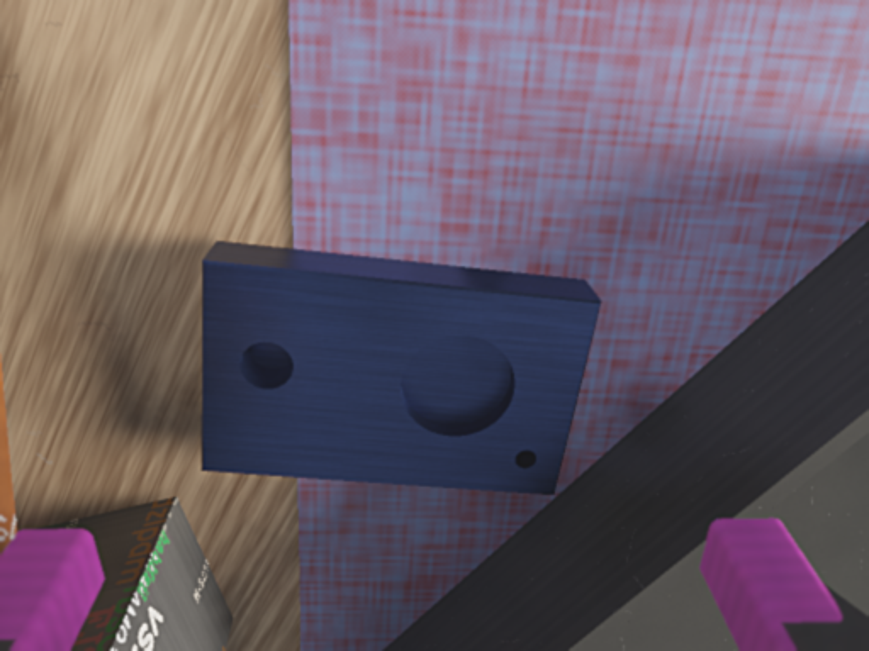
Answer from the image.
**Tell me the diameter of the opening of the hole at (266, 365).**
Roughly 0.4 inches

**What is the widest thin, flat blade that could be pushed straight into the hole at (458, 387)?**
Roughly 0.9 inches

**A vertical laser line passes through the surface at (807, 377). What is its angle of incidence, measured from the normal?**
Roughly 90°

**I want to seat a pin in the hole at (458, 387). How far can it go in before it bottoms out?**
Roughly 0.2 inches

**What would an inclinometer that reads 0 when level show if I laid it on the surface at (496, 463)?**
Roughly 0°

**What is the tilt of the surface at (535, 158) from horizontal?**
Roughly 0°

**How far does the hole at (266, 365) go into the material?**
Roughly 0.4 inches

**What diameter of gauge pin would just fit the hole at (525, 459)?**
Roughly 0.2 inches

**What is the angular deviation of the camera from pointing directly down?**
Roughly 24°

